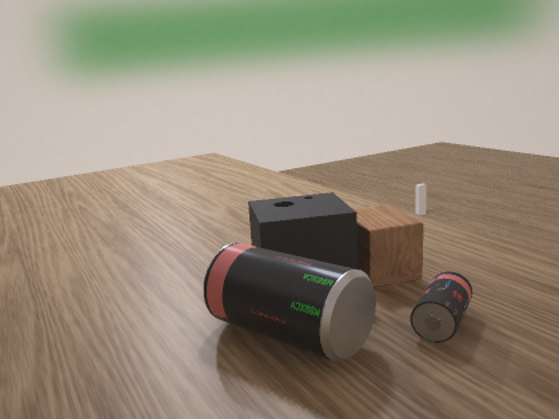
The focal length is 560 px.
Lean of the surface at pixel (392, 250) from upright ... 0 degrees
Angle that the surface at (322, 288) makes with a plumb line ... 53 degrees
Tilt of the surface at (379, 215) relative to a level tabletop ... 0 degrees
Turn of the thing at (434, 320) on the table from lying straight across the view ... 63 degrees
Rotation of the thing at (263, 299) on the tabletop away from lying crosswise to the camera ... 40 degrees
